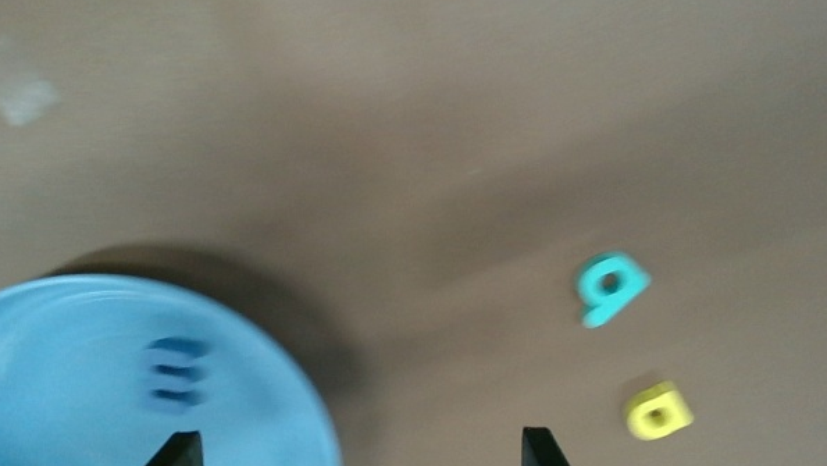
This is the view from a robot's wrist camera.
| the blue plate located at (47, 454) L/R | left |
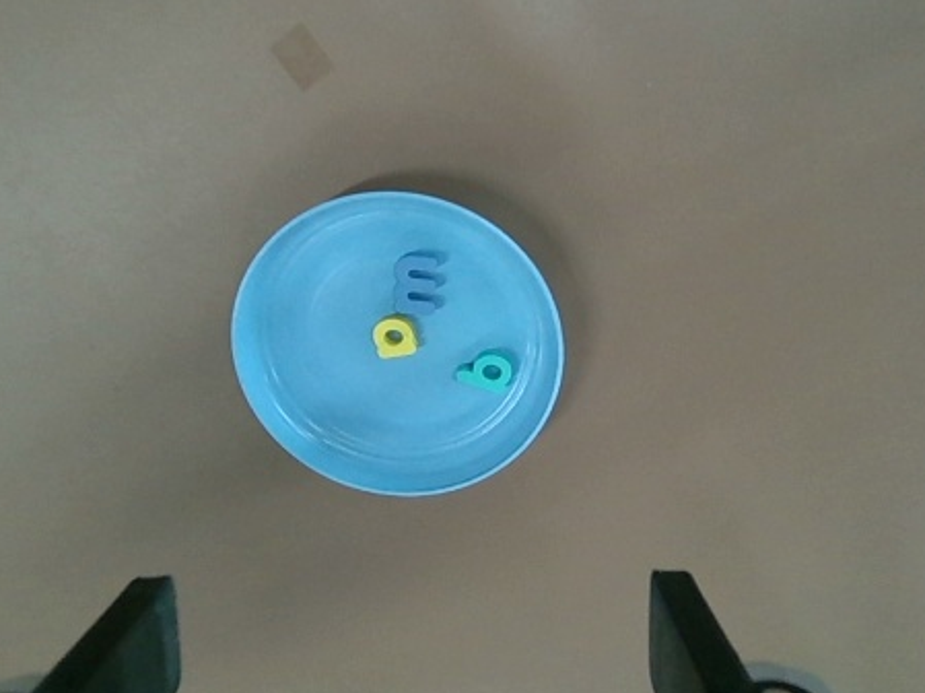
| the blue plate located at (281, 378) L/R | left |
